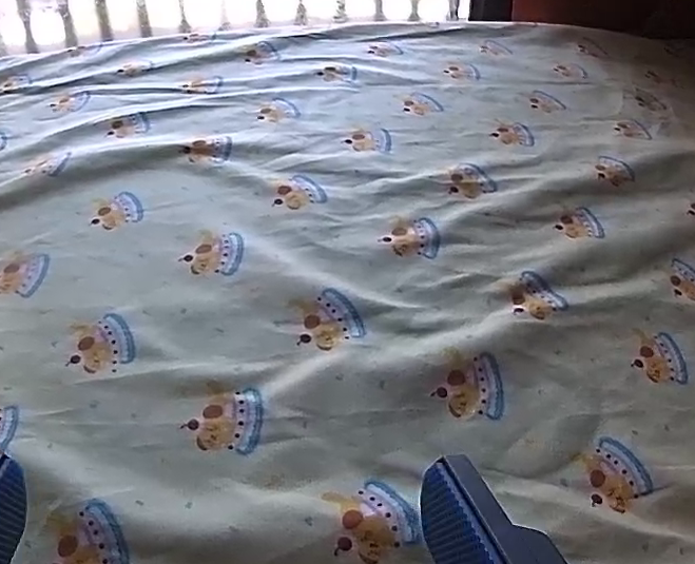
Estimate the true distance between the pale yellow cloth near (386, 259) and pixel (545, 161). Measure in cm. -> ~17.3 centimeters
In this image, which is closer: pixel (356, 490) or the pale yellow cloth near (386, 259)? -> Pixel (356, 490) is closer.
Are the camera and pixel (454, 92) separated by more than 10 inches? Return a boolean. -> True
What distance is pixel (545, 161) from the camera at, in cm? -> Looks like 46.4 centimeters.
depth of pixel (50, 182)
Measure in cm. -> I'd estimate 41.0 centimeters.
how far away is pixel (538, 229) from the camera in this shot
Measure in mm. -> Pixel (538, 229) sits about 407 millimeters away.
